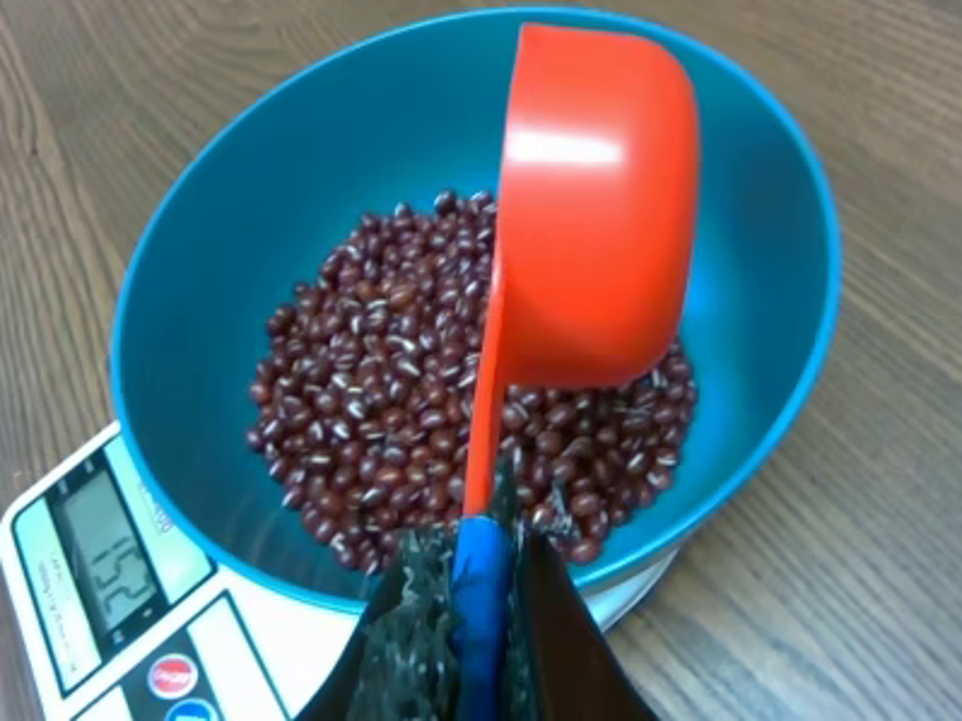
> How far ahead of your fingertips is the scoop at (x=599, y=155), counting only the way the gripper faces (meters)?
0.038 m
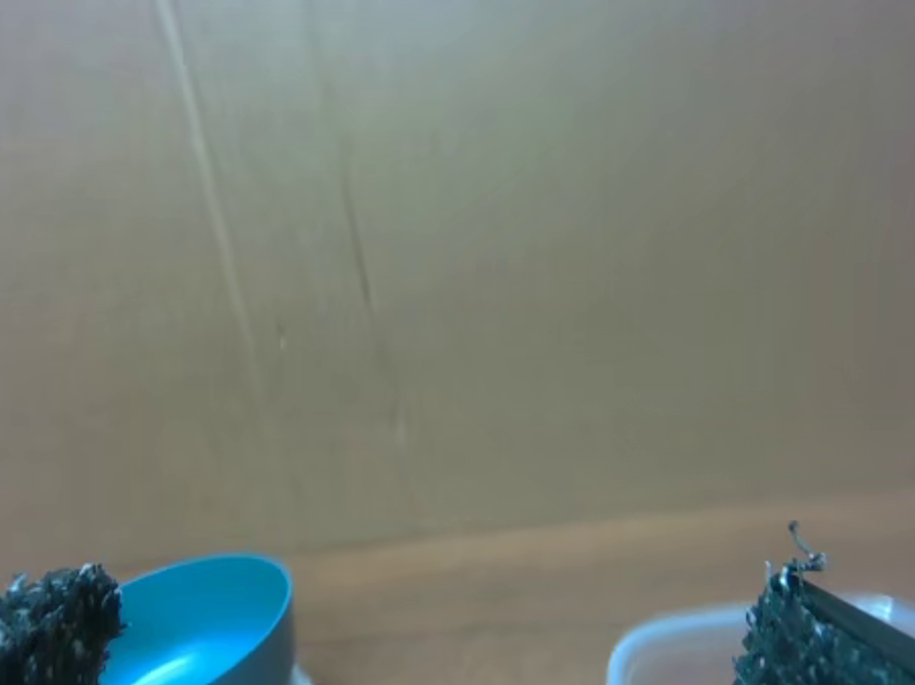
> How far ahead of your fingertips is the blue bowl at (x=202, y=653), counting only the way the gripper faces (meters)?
0.260 m
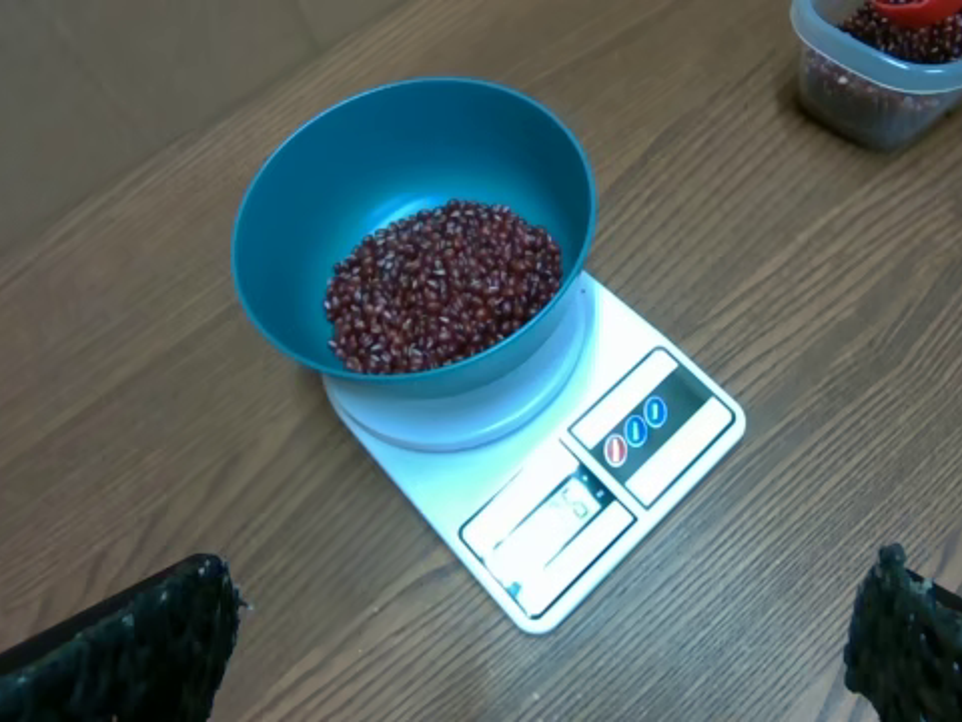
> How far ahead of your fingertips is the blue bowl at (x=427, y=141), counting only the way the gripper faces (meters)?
0.299 m
